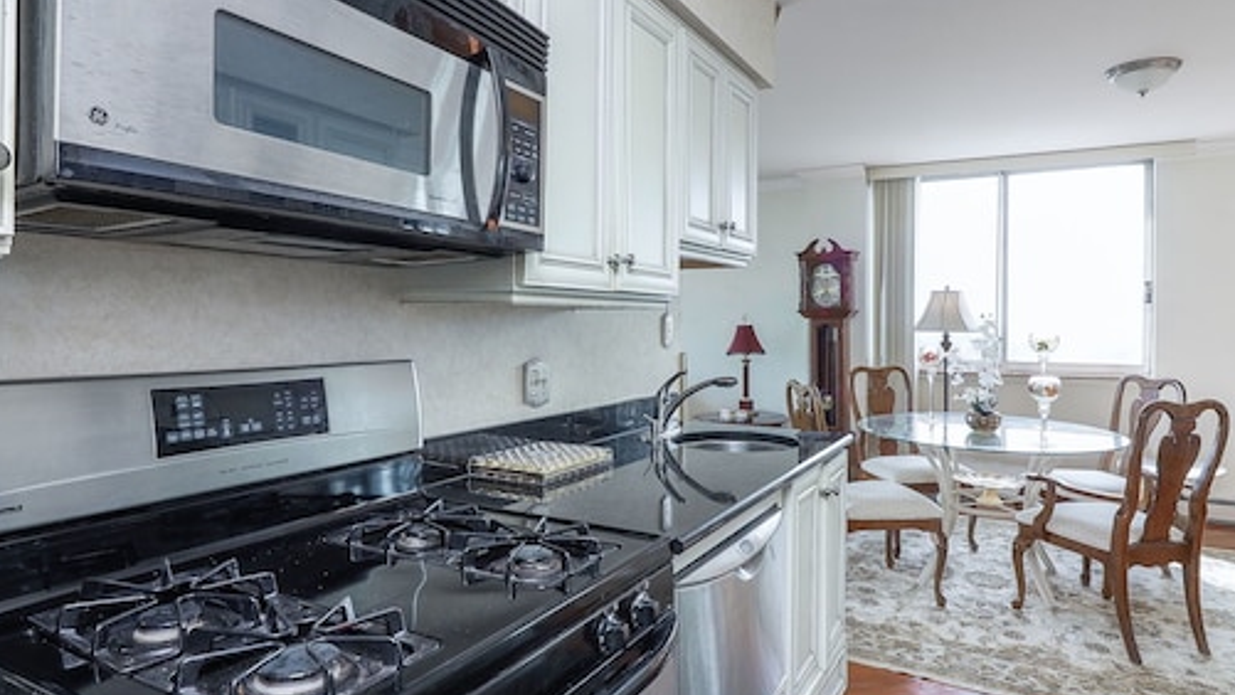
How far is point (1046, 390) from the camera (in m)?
3.729
